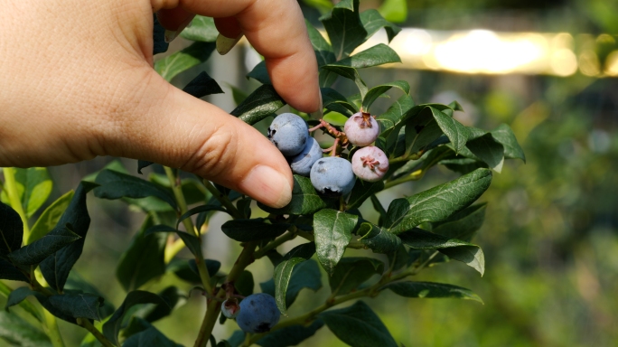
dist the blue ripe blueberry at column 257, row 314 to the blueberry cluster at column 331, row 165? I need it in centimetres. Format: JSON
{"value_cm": 7.2}
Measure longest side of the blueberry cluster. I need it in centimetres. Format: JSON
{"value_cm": 3.9}
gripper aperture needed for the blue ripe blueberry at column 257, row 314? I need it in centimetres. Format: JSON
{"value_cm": 1.5}
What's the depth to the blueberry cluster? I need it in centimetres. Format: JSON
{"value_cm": 31.2}
